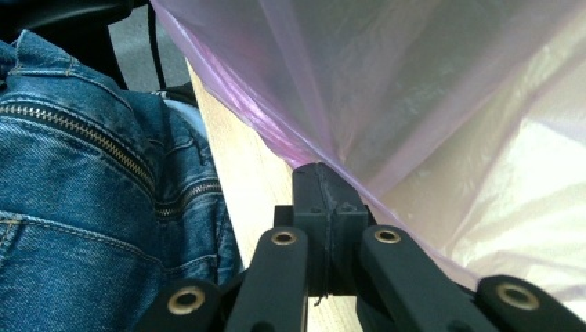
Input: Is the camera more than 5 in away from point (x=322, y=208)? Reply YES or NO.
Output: NO
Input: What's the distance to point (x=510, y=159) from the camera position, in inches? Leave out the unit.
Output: 7.3
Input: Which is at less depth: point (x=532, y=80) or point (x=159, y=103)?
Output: point (x=532, y=80)
